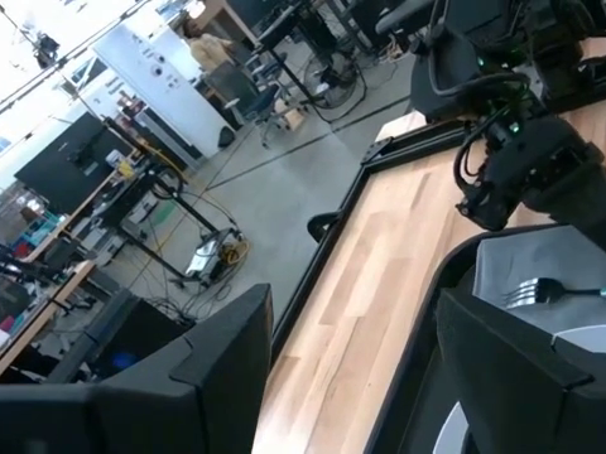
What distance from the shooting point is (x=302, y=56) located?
15.780 ft

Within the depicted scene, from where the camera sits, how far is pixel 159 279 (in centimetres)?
381.8

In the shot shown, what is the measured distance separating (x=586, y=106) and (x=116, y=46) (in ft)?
18.74

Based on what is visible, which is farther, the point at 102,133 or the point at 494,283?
the point at 102,133

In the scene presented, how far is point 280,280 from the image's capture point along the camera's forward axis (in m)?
2.71

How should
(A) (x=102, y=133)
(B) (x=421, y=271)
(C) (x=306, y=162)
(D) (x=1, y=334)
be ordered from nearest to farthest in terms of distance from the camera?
(B) (x=421, y=271), (D) (x=1, y=334), (A) (x=102, y=133), (C) (x=306, y=162)

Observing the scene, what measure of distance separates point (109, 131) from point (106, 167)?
26.2cm

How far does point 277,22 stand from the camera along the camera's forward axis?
373.0 centimetres

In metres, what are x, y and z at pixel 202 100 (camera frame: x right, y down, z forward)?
(-1.354, -1.716, 5.587)

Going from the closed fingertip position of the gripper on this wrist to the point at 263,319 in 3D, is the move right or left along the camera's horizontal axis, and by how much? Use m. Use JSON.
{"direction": "left", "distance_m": 0.023}

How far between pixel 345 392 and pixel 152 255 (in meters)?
3.24

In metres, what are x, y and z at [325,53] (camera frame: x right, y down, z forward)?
(0.223, -1.737, 4.091)

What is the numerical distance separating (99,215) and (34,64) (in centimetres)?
286.4

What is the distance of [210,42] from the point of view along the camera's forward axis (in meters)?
4.59

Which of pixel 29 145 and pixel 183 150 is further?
pixel 183 150

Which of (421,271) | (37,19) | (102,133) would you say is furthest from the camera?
(37,19)

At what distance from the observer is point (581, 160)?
0.29m

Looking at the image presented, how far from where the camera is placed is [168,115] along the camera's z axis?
547.6cm

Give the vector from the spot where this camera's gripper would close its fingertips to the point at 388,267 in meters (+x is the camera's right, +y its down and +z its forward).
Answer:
(0.107, 0.038, 0.469)

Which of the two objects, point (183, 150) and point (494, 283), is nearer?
point (494, 283)

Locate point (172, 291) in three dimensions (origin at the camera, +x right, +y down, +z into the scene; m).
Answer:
(-1.215, 0.607, 3.846)

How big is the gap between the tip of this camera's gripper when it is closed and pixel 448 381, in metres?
0.34

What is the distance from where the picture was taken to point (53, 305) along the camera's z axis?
2.63 meters

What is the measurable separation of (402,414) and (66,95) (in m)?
5.75

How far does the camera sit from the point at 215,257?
3387 mm

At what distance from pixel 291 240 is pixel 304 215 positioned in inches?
9.61

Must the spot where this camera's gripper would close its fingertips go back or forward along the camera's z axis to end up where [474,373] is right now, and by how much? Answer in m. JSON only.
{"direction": "back", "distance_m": 0.025}
